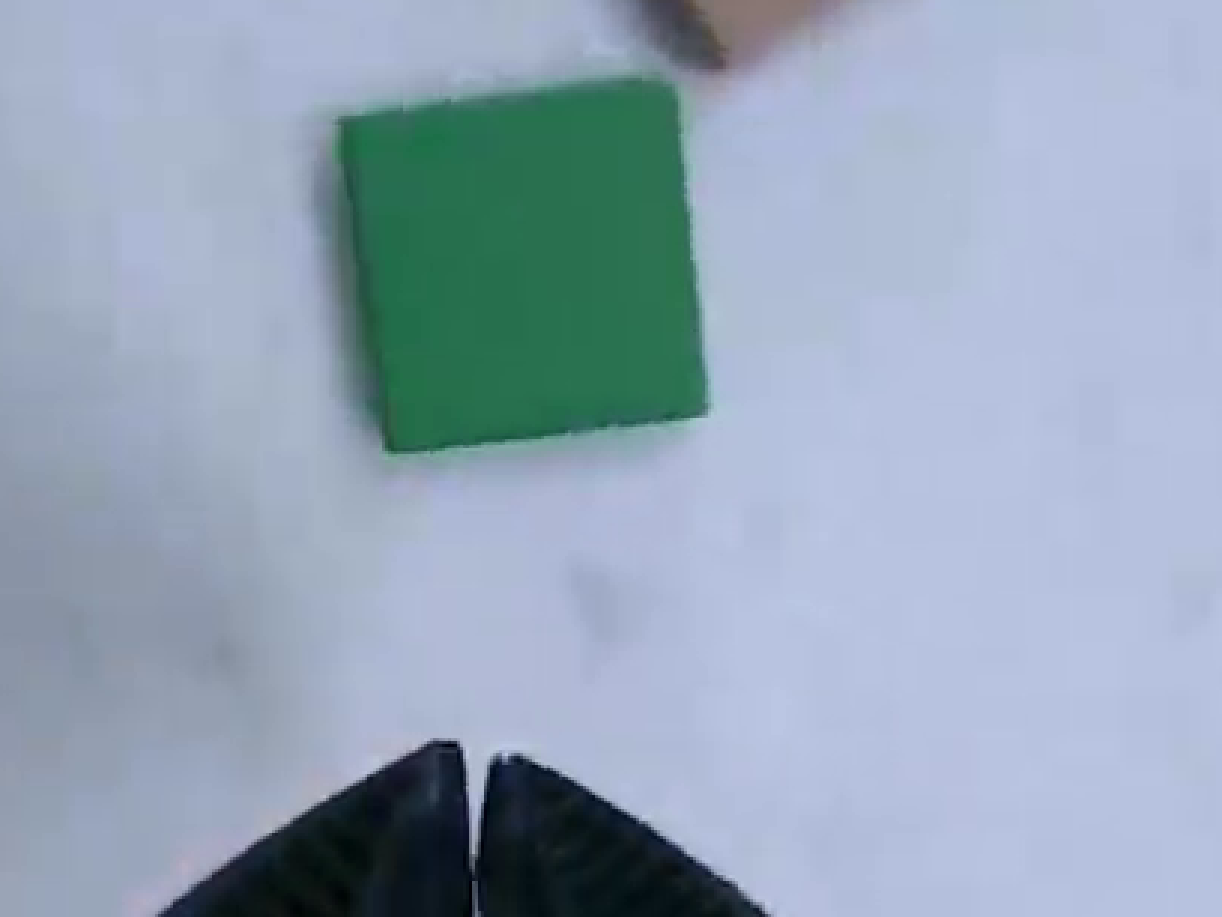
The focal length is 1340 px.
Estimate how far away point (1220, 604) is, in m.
0.17
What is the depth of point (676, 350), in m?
0.14
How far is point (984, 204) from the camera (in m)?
0.15
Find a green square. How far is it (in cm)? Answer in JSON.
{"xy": [527, 264], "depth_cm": 14.3}
